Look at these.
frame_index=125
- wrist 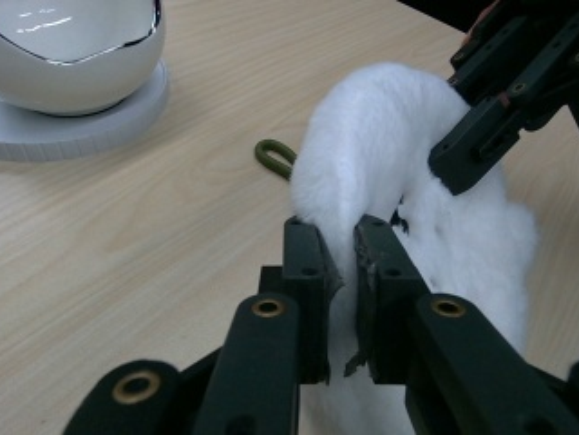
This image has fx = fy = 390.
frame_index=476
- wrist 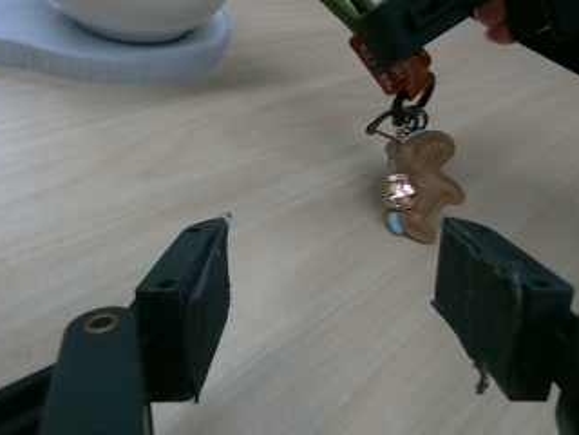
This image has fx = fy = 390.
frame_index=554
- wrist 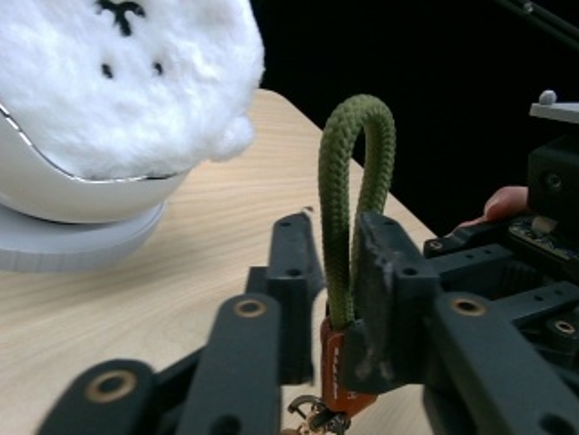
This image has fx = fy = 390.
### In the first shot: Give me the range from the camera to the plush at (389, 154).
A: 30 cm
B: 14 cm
B

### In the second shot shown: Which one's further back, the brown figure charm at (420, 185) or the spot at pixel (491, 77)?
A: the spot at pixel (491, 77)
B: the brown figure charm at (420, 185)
A

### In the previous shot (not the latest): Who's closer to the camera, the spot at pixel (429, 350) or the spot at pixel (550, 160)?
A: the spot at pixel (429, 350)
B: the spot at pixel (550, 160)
A

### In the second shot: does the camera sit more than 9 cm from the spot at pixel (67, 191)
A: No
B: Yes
B

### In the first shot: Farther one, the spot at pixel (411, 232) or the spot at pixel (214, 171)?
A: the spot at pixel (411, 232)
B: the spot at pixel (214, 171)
B

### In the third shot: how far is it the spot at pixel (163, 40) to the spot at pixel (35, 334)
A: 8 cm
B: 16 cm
B

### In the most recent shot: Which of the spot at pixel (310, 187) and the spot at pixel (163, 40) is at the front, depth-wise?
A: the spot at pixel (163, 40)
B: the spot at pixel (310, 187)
A

